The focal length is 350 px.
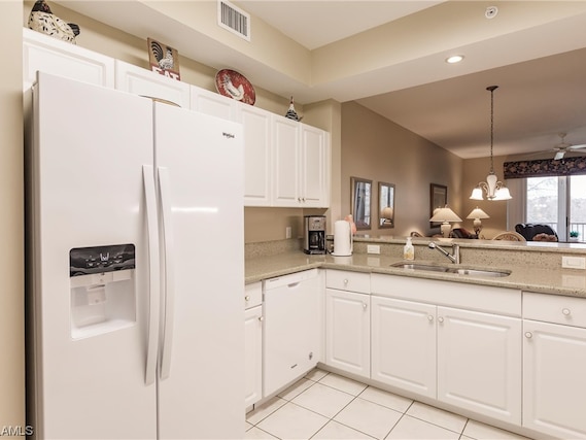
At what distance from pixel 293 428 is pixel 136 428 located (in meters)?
1.04

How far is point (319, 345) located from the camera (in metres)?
2.65

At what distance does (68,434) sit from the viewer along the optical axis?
1.13 meters

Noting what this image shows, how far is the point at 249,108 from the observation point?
2.54 meters

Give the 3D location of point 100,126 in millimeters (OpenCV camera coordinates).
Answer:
(-659, -321, 1199)

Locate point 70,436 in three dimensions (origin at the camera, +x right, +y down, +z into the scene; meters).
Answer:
(-0.72, 0.70, 1.13)

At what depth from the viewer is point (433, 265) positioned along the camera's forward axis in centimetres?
264

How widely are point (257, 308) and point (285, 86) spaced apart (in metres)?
1.96

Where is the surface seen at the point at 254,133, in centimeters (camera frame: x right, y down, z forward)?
(-28, -64, 259)

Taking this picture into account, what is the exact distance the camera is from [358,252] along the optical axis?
10.6ft

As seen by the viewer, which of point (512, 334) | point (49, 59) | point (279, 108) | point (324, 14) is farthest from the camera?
point (279, 108)

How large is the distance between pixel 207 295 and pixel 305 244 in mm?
1775

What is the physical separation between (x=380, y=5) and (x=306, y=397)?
273 centimetres

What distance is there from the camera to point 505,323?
75.1 inches

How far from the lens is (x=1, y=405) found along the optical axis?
3.48ft

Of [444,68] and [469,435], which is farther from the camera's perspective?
[444,68]

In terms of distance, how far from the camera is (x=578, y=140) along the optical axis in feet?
21.5

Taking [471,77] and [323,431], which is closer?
[323,431]

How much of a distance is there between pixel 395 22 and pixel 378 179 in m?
2.39

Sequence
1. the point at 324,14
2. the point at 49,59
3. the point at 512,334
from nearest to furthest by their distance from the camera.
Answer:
the point at 49,59 < the point at 512,334 < the point at 324,14

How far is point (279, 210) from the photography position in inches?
129

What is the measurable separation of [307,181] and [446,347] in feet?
5.60

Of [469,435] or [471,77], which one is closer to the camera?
[469,435]
